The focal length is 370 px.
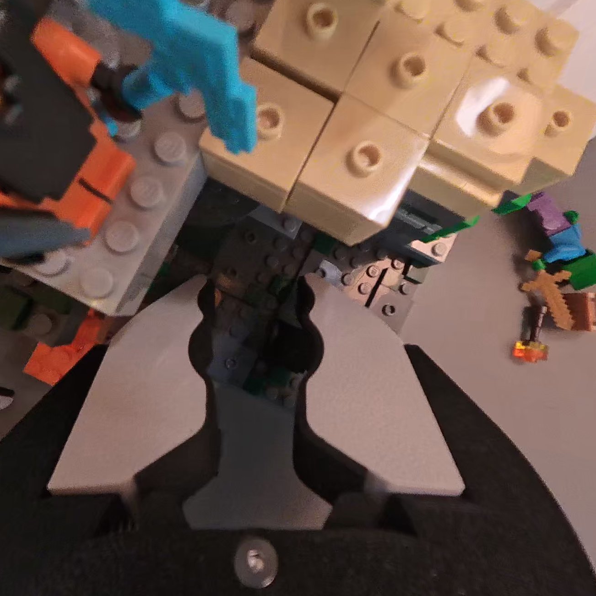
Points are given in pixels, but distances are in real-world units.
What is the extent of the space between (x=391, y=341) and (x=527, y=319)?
0.360 feet

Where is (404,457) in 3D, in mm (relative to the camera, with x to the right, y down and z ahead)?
(19, 29, 69)

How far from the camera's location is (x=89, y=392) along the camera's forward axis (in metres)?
0.074

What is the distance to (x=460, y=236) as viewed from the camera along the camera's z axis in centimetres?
17.3

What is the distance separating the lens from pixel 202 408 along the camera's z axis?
74 mm

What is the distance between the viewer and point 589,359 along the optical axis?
0.181 metres

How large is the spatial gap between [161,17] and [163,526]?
0.220 ft

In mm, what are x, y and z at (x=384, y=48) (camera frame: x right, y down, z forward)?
(16, -47, 73)

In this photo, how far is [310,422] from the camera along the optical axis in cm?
7.3

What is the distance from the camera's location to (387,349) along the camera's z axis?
9.5 cm

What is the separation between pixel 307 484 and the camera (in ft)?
0.252

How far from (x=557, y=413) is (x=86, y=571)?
193 millimetres

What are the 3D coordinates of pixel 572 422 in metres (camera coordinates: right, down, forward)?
(0.120, 0.056, 0.178)

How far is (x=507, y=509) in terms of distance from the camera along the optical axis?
6.3 cm

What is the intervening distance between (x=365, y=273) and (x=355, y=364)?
6.8 centimetres

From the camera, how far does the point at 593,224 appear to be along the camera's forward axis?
0.184 m
